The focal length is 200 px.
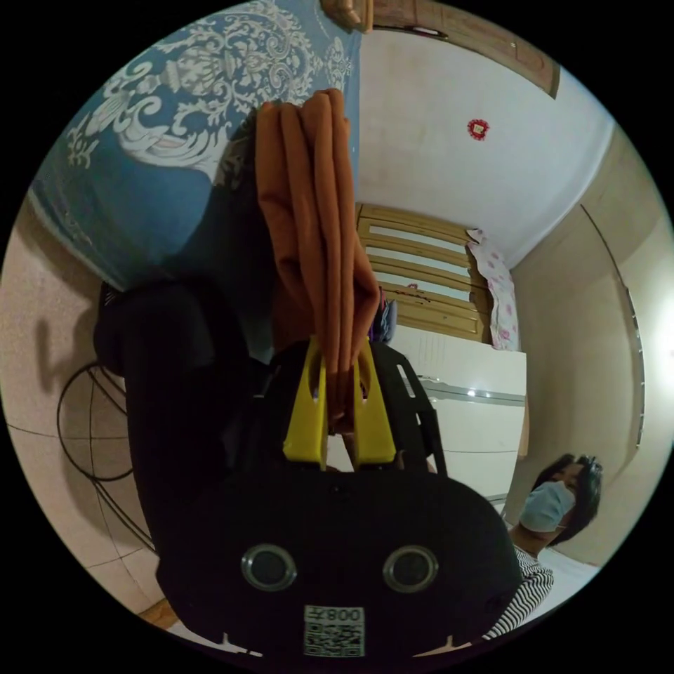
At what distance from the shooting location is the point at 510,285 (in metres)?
2.296

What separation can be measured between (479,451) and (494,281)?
89.44 inches

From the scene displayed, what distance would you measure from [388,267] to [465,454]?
8.317 feet

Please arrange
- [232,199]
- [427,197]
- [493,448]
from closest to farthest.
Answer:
[232,199]
[493,448]
[427,197]

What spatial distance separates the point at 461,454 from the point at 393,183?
3.794 metres

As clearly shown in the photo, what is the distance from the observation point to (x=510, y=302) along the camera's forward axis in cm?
212.0

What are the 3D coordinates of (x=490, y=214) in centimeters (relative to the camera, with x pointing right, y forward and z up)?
(245.5, 222.2, 210.3)

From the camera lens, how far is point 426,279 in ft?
8.089

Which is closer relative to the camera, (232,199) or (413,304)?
(232,199)

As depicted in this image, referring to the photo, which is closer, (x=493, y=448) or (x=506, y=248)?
(x=493, y=448)

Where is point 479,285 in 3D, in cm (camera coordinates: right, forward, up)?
(205.1, 238.6, 85.1)

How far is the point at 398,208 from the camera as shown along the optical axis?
2.821 meters

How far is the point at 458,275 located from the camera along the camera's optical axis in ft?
8.073

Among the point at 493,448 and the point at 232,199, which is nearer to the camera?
the point at 232,199

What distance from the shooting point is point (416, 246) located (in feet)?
8.586

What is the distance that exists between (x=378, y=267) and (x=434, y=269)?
81.7 centimetres

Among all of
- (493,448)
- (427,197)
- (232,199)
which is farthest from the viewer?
(427,197)

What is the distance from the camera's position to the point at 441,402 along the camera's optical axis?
193.6cm

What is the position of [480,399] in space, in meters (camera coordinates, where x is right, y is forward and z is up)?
(1.641, 1.898, -0.656)

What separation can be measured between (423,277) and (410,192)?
57.94 inches

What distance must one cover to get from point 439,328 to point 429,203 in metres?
2.121

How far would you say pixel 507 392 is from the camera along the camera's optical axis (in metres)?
1.884

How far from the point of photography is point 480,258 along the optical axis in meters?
2.430
